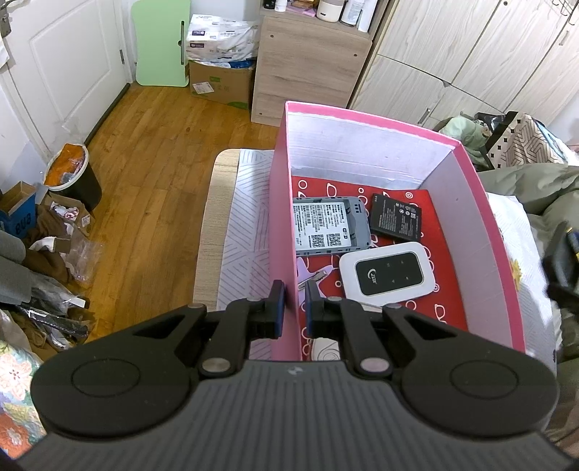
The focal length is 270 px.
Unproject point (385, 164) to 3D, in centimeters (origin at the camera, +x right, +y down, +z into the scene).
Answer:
(10.7, -6.8, 29.8)

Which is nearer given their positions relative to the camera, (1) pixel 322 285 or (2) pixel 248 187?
(1) pixel 322 285

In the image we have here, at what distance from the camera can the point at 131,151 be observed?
1.141 m

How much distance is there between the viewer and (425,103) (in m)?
1.085

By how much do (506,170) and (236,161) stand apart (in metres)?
0.706

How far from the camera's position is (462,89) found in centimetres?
95.9

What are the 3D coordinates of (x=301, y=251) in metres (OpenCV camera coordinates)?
(0.007, 0.027, 0.251)

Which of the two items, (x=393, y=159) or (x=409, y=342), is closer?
(x=409, y=342)

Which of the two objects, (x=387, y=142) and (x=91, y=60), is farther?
(x=91, y=60)

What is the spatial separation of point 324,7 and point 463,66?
25.44 inches

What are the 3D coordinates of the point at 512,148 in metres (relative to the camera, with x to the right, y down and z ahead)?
(0.792, -0.270, 0.708)

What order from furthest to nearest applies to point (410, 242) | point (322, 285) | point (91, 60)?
point (91, 60) → point (410, 242) → point (322, 285)

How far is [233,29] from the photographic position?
1.003 meters

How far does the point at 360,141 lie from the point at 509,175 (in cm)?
58.8

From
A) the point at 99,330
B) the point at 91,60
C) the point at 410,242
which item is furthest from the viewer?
the point at 91,60

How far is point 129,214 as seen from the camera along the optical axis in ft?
3.268

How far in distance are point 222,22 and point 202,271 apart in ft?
4.161

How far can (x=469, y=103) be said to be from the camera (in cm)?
101.2

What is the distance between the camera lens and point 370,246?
0.897 feet

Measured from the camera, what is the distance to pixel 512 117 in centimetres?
67.7

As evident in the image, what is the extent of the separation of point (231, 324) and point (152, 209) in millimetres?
1112

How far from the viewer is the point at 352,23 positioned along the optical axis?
2.922 feet

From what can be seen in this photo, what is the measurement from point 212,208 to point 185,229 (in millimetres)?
810
